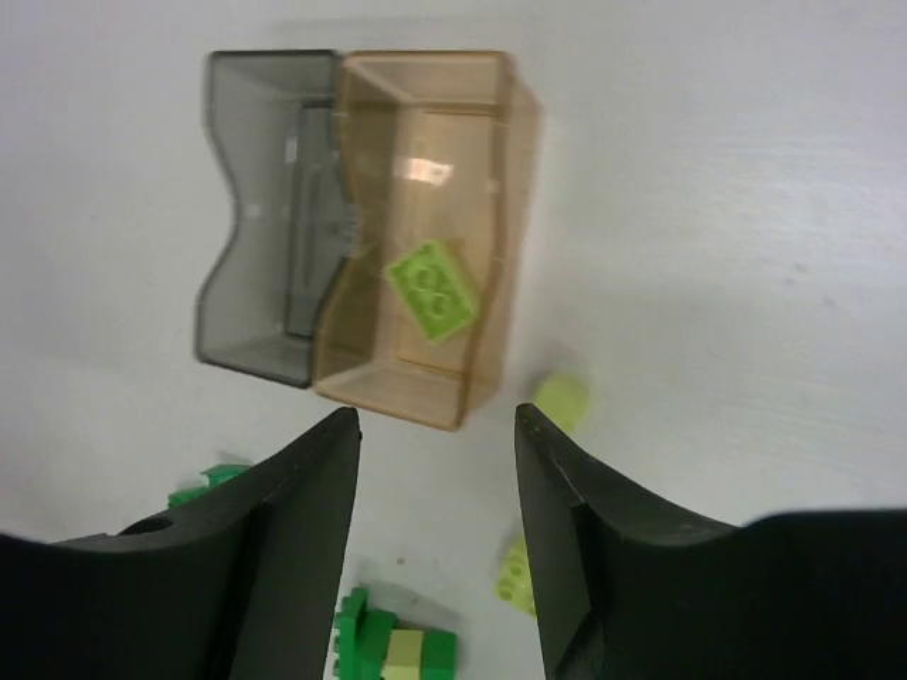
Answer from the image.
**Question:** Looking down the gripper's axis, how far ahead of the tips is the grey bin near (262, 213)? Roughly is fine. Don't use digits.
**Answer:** One hundred ninety millimetres

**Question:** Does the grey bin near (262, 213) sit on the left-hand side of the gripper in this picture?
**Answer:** Yes

